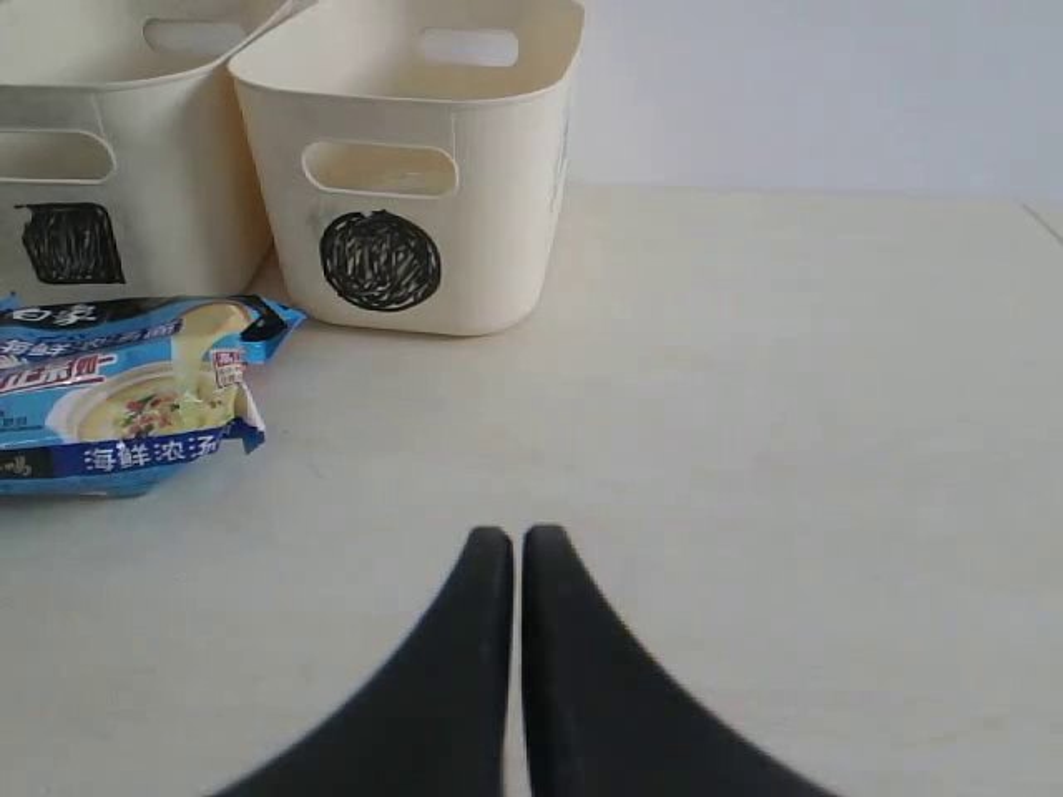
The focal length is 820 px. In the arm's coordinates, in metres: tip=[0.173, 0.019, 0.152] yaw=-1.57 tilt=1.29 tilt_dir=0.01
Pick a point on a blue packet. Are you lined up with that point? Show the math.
Blue packet: pixel (135, 391)
Spot straight below the gripper: below the image
Offset right in the image: about -0.166 m
Offset up in the image: about 0.197 m
Image right, in the arm's axes = (cos(yaw), sin(yaw)) = (cos(-1.57), sin(-1.57)) = (0.001, -1.000)
Image up, in the arm's axes = (-sin(yaw), cos(yaw)) = (1.000, 0.001)
Move = offset right * image right + offset up * image up = -0.166 * (0.001, -1.000) + 0.197 * (1.000, 0.001) = (0.197, 0.166) m
Target = tip + move = (0.173, 0.019) + (0.197, 0.166) = (0.370, 0.185) m
Distance to move = sqrt(0.197^2 + 0.166^2) = 0.258 m
Lined up (within 0.02 m)? 0.258 >= 0.02, so no
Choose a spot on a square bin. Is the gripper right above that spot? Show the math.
Square bin: pixel (100, 185)
Spot straight below the gripper: below the image
Offset right in the image: about -0.216 m
Offset up in the image: about 0.311 m
Image right, in the arm's axes = (cos(yaw), sin(yaw)) = (cos(-1.57), sin(-1.57)) = (0.001, -1.000)
Image up, in the arm's axes = (-sin(yaw), cos(yaw)) = (1.000, 0.001)
Move = offset right * image right + offset up * image up = -0.216 * (0.001, -1.000) + 0.311 * (1.000, 0.001) = (0.311, 0.216) m
Target = tip + move = (0.173, 0.019) + (0.311, 0.216) = (0.484, 0.235) m
Distance to move = sqrt(0.311^2 + 0.216^2) = 0.379 m
Lined up (within 0.02 m)? 0.379 >= 0.02, so no
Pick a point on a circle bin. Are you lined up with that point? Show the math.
Circle bin: pixel (484, 185)
Spot straight below the gripper: below the image
Offset right in the image: about -0.023 m
Offset up in the image: about 0.308 m
Image right, in the arm's axes = (cos(yaw), sin(yaw)) = (cos(-1.57), sin(-1.57)) = (0.001, -1.000)
Image up, in the arm's axes = (-sin(yaw), cos(yaw)) = (1.000, 0.001)
Move = offset right * image right + offset up * image up = -0.023 * (0.001, -1.000) + 0.308 * (1.000, 0.001) = (0.308, 0.023) m
Target = tip + move = (0.173, 0.019) + (0.308, 0.023) = (0.481, 0.042) m
Distance to move = sqrt(0.308^2 + 0.023^2) = 0.309 m
Lined up (within 0.02 m)? 0.309 >= 0.02, so no
